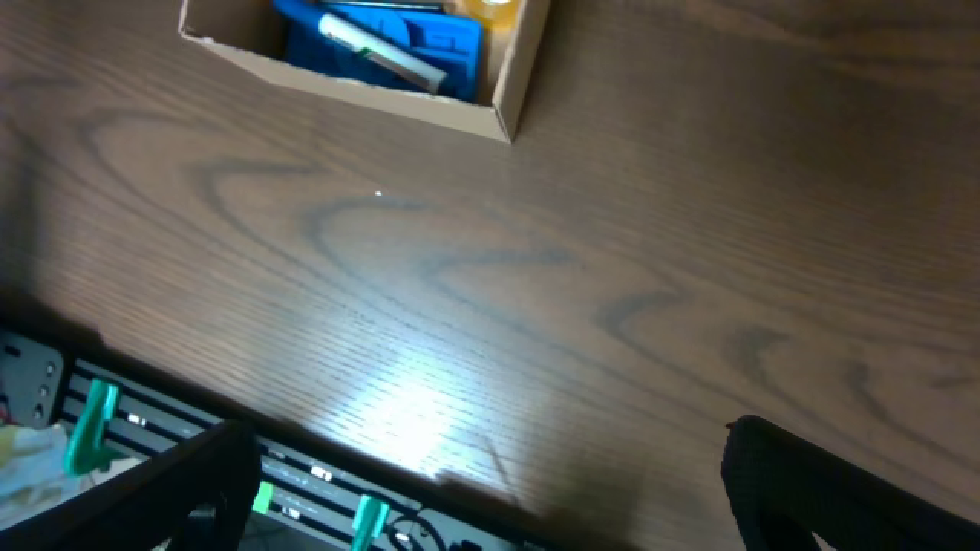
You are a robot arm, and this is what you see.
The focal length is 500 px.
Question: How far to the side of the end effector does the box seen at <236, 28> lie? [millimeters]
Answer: Should be 163 millimeters left.

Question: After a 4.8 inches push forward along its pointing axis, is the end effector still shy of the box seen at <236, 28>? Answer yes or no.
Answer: yes

